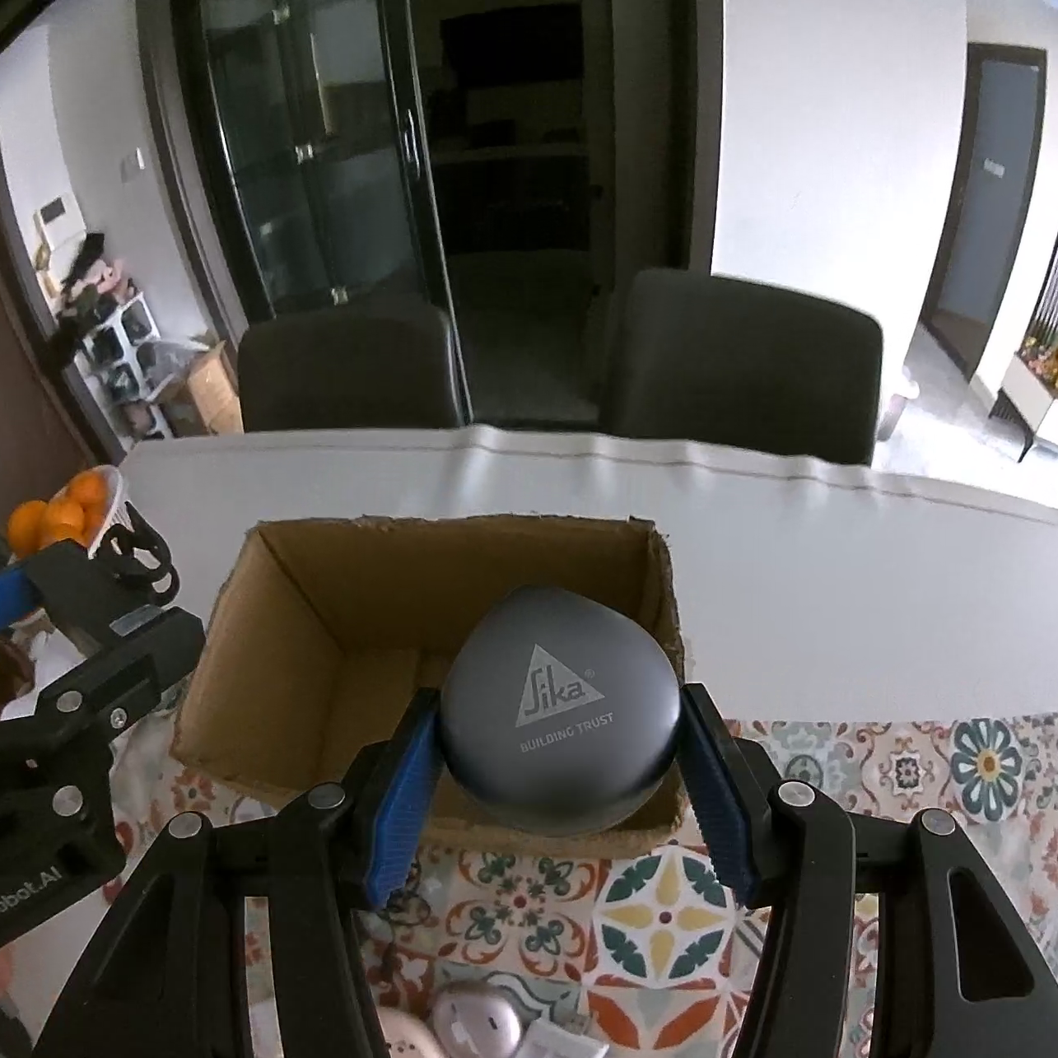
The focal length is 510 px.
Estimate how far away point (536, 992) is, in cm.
22.9
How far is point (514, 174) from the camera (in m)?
2.270
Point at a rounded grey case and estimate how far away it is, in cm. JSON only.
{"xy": [557, 726], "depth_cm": 9.8}
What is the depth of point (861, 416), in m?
0.580
